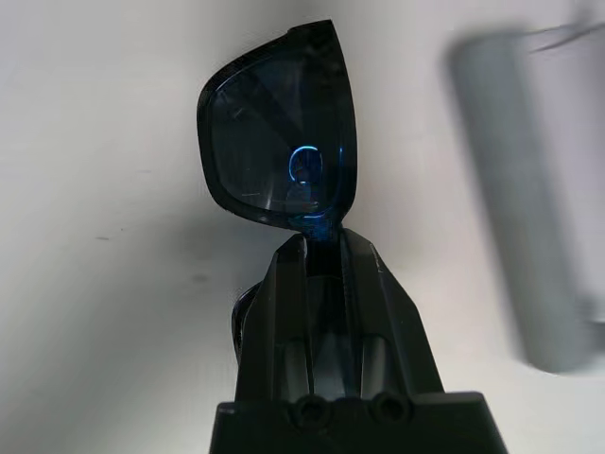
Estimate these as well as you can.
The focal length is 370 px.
Q: Camera distance of the black sunglasses at (x=279, y=131) in mm? Reply in plain English.
A: It's about 121 mm away.
Q: how far between the black sunglasses at (x=279, y=131) and pixel (x=541, y=225)
In mm, please. Reply in plain English.
A: 123 mm or so.
Q: Which is further into the scene, pixel (x=541, y=225) or pixel (x=320, y=292)? Reply in plain English.
A: It's pixel (x=541, y=225).
Q: What's the camera depth reading for pixel (x=208, y=62) in mm? Reply in plain English.
A: Estimated at 153 mm.
Q: How far is pixel (x=521, y=257) from where the picture was taken in mm? Reply in plain English.
A: It's roughly 167 mm from the lens.
Q: Tell me the distance from the viewpoint to pixel (x=169, y=49). In mm, please. Reply in plain English.
A: That's 149 mm.
Q: Can you tell if pixel (x=66, y=89) is closer to the camera than pixel (x=542, y=318)? (yes/no)
A: yes
